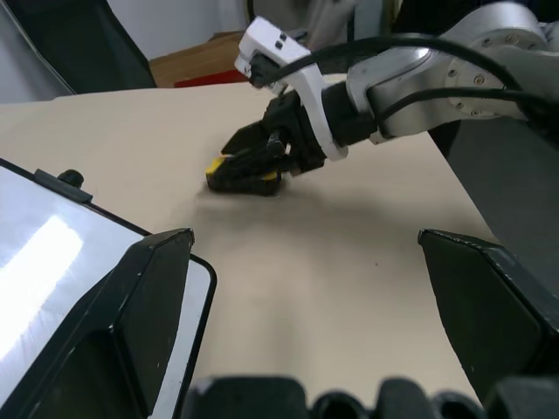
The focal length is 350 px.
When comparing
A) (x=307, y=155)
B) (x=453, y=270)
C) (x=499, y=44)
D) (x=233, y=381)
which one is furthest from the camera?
(x=307, y=155)

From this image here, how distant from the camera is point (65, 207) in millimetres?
175

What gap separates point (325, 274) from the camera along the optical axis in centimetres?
25.1

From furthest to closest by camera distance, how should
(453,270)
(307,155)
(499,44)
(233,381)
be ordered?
(307,155)
(499,44)
(453,270)
(233,381)

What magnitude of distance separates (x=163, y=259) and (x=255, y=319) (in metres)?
0.16

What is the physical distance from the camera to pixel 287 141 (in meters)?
0.28

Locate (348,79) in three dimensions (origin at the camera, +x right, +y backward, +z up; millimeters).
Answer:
(50, -251, 96)

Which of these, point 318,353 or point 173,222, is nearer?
point 318,353

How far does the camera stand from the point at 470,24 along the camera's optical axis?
0.21m

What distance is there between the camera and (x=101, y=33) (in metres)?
0.90

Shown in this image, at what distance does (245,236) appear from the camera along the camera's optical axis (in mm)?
286

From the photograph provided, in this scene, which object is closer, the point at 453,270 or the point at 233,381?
the point at 233,381

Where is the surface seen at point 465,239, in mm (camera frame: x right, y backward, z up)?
(45, -84, -7)

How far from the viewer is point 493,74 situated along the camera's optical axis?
206 mm

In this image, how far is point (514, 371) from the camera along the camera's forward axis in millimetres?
64

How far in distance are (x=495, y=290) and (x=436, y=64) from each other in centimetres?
19.5

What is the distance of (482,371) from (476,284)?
19mm

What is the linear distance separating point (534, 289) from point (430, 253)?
35mm

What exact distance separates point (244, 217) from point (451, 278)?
230 mm

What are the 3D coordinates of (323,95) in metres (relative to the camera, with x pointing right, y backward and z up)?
(0.033, -0.258, 0.087)

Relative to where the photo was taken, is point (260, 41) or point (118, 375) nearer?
point (118, 375)

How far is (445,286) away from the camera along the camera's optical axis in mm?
88

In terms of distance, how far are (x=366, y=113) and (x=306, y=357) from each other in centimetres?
17.1
